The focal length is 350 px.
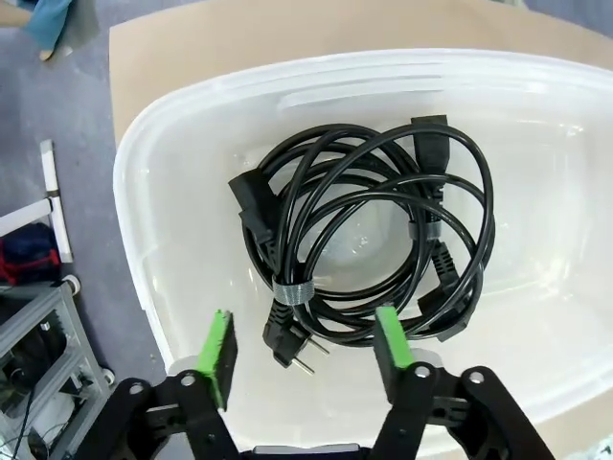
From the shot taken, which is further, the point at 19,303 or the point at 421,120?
the point at 19,303

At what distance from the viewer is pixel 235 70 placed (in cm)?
21.8

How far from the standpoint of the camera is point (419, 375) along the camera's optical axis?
9.9 cm

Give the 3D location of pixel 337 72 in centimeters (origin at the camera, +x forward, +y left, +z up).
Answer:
(11.8, -1.2, 6.1)

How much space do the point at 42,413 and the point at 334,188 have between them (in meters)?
1.751

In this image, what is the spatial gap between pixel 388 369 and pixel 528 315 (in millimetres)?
217

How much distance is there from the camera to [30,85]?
1.006 m

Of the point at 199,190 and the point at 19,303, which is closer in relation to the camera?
the point at 199,190

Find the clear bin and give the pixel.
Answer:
(134,219)

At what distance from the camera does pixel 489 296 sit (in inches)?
10.33

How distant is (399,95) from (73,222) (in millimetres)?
1393

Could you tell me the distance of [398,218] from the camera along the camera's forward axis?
235 mm

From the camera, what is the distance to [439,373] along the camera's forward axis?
100 millimetres

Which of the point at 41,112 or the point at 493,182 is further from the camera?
the point at 41,112

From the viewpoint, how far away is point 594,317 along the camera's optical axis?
21.1 cm

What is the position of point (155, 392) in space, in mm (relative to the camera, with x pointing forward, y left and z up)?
(97, 48, -50)

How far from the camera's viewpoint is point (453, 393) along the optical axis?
94 mm

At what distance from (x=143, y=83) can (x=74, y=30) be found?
1261mm
